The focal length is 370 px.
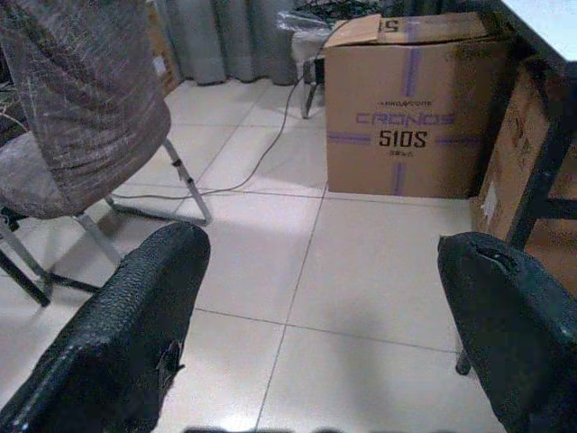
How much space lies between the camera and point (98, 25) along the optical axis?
68.7cm

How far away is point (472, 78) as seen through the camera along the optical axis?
97.3 centimetres

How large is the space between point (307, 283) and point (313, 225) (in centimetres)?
24.0

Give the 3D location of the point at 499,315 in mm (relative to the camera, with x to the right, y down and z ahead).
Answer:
(42, 20, 74)

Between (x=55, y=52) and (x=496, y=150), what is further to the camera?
(x=496, y=150)

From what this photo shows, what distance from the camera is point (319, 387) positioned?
2.793ft

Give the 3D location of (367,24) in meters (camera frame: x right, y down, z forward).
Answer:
(0.229, -0.580, 1.114)

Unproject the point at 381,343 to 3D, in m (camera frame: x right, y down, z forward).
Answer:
(0.223, 0.315, 0.911)

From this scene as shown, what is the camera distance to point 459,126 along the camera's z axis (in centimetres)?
107.3

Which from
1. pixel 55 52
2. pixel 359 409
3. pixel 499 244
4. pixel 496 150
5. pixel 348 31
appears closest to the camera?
pixel 499 244

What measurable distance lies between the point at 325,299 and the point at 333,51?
0.693 metres

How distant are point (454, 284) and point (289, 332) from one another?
2.993 feet

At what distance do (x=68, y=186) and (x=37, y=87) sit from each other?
8.49 inches

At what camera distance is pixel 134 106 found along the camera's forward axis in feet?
2.799

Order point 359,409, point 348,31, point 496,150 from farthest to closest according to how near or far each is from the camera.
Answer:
point 348,31, point 496,150, point 359,409

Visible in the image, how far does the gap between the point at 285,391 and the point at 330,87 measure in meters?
0.842

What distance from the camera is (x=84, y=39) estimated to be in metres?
0.662

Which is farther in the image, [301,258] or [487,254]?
[301,258]

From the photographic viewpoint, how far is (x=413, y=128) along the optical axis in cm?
110.9

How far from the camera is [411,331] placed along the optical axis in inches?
36.37

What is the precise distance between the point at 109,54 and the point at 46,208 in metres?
0.385

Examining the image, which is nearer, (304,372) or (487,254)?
(487,254)

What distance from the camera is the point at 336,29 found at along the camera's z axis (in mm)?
1136
